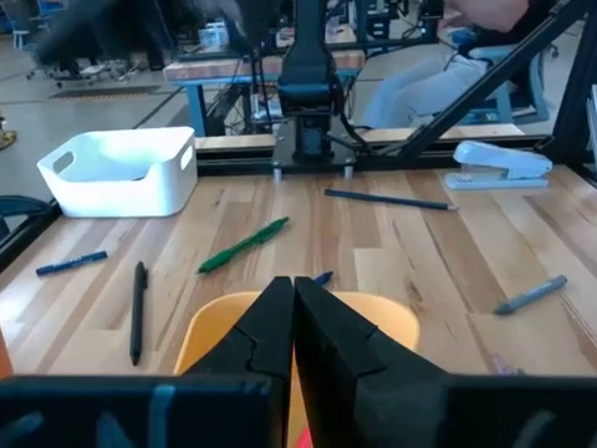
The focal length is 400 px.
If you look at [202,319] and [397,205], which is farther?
[397,205]

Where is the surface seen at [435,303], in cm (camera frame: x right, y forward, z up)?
(12.4, 38.0, -7.2)

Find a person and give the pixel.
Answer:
[483, 13]

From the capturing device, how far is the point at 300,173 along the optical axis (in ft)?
2.050

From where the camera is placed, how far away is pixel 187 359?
0.247m

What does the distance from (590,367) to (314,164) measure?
0.405m

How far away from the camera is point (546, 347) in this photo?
1.090 ft

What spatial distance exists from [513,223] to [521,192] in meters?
0.086

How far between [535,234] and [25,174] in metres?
3.313

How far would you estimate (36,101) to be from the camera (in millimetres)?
4562

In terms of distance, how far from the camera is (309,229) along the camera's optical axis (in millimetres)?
496

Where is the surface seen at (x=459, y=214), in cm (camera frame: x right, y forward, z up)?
(19.4, 50.9, 1.1)

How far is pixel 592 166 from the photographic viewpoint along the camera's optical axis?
588mm

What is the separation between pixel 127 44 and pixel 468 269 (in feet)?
1.191

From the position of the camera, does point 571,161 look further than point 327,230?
Yes

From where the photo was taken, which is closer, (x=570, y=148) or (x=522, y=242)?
(x=522, y=242)

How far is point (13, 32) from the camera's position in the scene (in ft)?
15.071

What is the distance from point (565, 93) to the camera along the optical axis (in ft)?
1.888
